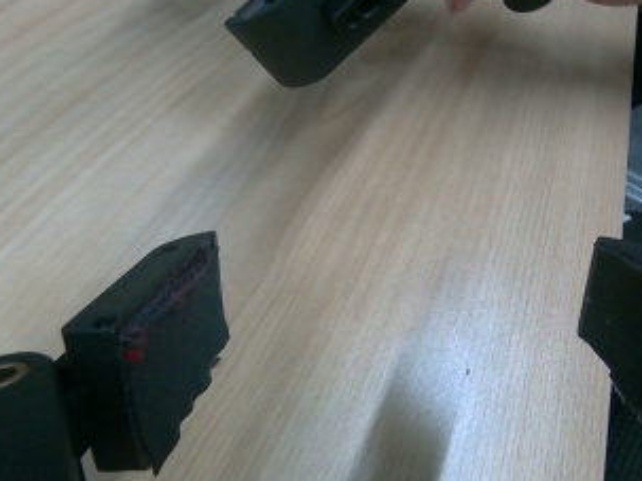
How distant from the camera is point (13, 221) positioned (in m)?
0.14

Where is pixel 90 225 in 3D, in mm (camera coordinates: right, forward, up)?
(-69, 144, 4)

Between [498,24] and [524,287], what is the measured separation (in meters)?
0.16

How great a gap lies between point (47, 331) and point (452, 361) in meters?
0.11

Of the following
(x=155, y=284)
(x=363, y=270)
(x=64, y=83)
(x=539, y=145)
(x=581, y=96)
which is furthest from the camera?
(x=581, y=96)

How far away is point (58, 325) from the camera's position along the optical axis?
12.7cm

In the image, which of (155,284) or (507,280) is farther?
(507,280)

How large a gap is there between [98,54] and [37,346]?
0.12m

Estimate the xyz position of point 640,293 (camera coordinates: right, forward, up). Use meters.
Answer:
(0.057, 0.076, -0.009)

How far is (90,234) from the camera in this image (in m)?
0.14

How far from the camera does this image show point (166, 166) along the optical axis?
160mm

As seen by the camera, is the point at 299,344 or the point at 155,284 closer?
the point at 155,284

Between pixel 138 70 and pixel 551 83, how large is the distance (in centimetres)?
19.1

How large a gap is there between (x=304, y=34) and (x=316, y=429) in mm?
97

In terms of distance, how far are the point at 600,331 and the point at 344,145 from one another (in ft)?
0.38

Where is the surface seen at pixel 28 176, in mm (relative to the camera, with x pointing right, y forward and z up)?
(-90, 150, 20)

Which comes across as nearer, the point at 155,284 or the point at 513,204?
the point at 155,284

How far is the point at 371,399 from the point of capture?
12.7cm

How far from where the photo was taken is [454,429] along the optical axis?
0.413ft

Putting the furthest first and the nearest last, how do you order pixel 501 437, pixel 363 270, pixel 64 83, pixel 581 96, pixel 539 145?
pixel 581 96 > pixel 539 145 > pixel 64 83 > pixel 363 270 > pixel 501 437

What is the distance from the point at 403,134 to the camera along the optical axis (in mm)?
186

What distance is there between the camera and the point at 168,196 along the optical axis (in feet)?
0.50

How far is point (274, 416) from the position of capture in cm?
12.2
